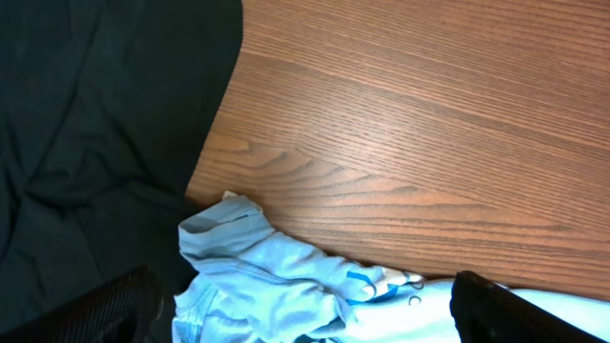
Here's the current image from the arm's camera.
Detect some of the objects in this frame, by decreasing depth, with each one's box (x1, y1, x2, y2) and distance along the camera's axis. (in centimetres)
light blue cloth: [173, 196, 610, 343]; 31.0 cm
black cloth: [0, 0, 242, 333]; 30.3 cm

